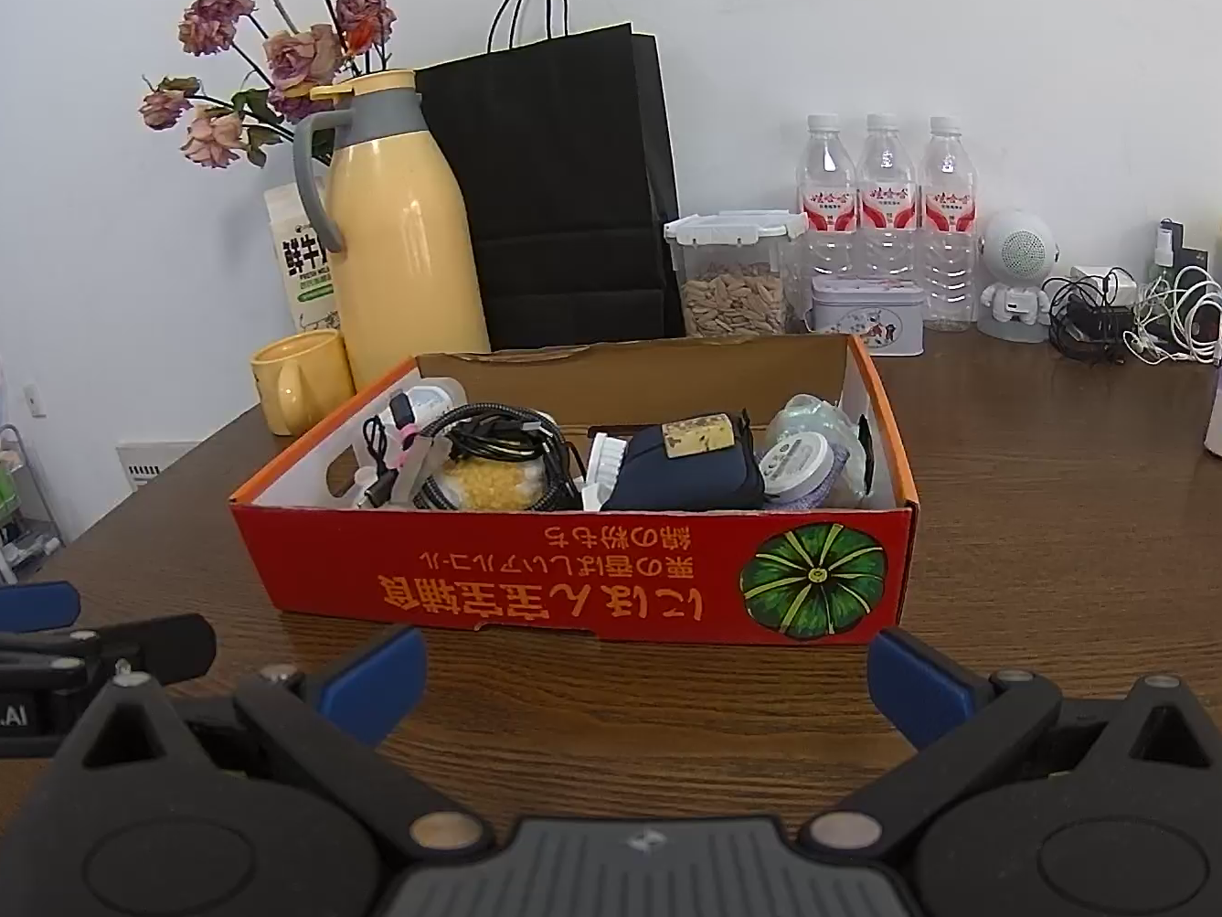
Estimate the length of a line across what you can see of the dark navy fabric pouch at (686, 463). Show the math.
Physical size ≈ 6.6 cm
Edge pixels: (621, 466), (756, 460)
Size in the image = √((756 - 621)² + (466 - 460)²) = 135 px
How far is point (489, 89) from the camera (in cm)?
60.1
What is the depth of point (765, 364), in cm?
46.0
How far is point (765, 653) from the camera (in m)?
0.28
